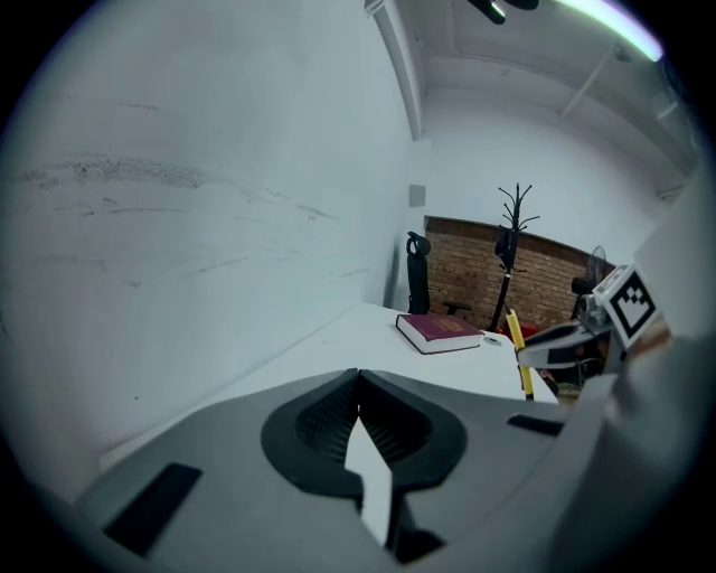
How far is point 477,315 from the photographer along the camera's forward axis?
1.676m

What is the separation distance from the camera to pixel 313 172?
305 millimetres

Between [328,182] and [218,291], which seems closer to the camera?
[218,291]

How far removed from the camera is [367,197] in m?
0.579

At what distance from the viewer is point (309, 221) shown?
32.9 centimetres

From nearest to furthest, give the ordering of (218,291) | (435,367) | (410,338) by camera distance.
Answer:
(218,291)
(435,367)
(410,338)

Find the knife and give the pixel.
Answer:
(515, 326)

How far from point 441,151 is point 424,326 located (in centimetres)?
192.1

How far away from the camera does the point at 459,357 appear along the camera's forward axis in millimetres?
384

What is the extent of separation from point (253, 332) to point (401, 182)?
1251 mm

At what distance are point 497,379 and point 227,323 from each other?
1.760 ft

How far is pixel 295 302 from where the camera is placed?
34.2 centimetres

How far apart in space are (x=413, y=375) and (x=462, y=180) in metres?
1.890

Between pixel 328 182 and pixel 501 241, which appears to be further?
pixel 501 241

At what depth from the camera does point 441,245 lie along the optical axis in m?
1.718

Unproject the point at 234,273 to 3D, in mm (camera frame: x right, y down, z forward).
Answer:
(-173, -18, 206)

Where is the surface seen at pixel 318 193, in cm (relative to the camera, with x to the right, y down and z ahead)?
(-8.5, -20.3, 33.4)

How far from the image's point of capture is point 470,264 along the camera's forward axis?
1631 millimetres
